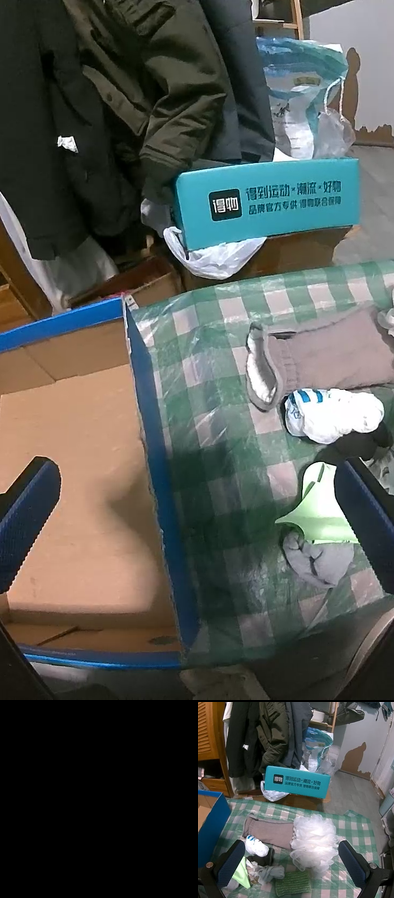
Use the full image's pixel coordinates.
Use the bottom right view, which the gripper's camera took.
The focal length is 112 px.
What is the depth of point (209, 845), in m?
0.289
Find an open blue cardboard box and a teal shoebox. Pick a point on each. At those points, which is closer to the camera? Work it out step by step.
Open blue cardboard box: pixel (211, 820), depth: about 29.8 cm
Teal shoebox: pixel (296, 781), depth: about 56.8 cm
Comparison: 29.8 < 56.8
Closer: open blue cardboard box
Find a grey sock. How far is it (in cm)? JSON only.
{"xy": [269, 830], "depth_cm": 35.3}
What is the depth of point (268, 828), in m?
0.356
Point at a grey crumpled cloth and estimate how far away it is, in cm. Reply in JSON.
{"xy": [271, 872], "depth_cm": 26.8}
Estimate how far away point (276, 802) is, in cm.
72.8
